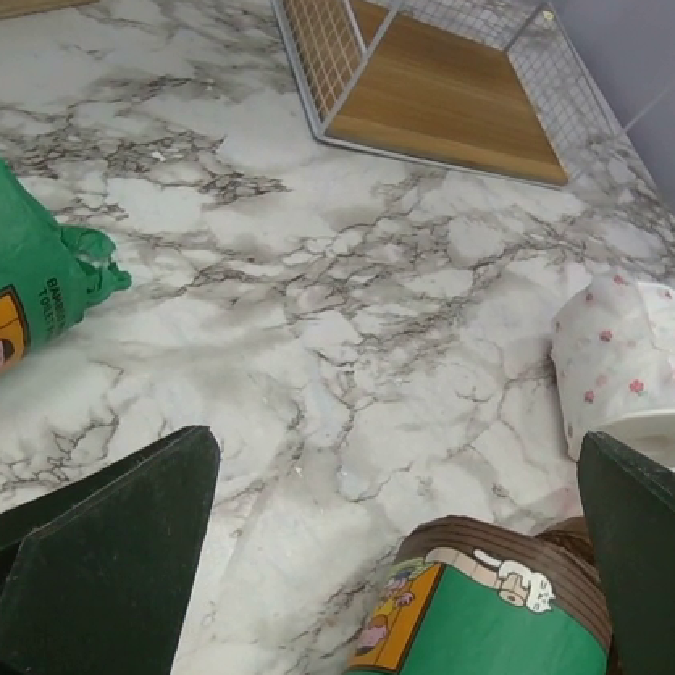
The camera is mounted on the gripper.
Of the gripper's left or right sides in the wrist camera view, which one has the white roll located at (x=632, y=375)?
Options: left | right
right
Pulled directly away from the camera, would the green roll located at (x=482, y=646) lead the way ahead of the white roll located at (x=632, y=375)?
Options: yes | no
no
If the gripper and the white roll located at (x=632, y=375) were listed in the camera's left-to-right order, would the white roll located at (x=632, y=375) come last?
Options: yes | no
yes
